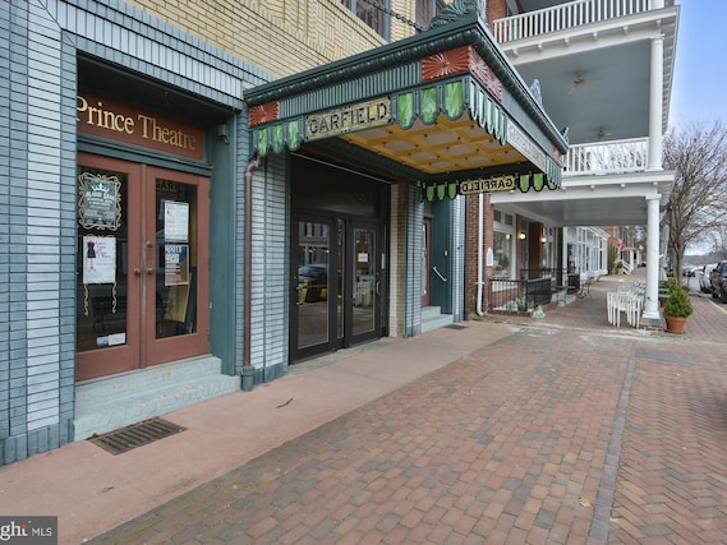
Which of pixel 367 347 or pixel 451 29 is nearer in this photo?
pixel 451 29

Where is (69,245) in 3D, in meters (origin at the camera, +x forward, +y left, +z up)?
(3.59, 2.44, 0.22)

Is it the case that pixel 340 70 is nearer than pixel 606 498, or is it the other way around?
pixel 606 498

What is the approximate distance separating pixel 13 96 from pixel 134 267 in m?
1.78

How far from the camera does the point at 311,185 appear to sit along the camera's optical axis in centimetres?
641

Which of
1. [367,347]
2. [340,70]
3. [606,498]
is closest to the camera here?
[606,498]

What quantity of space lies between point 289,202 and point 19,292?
3.13m

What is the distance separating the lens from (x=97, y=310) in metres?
4.24

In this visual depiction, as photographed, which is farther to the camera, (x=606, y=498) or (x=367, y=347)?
(x=367, y=347)

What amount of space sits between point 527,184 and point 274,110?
4.17 meters

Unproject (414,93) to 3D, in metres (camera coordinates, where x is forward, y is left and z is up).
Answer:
(3.71, -0.46, 1.58)

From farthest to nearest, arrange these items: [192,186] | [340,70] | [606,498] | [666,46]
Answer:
[666,46]
[192,186]
[340,70]
[606,498]

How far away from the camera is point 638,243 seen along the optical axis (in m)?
54.7

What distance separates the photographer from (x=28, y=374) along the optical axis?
3325mm

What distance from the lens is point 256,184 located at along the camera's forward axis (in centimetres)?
512

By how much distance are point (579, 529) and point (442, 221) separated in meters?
8.13

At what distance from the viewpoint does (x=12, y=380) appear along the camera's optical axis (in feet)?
10.6

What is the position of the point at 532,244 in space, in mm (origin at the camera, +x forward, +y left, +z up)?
(17844, -7260, 1210)

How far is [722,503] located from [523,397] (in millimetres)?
2154

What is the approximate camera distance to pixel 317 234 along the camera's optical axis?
6616 millimetres

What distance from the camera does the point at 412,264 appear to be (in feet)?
27.3

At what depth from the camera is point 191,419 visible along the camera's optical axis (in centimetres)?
416

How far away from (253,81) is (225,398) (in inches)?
146
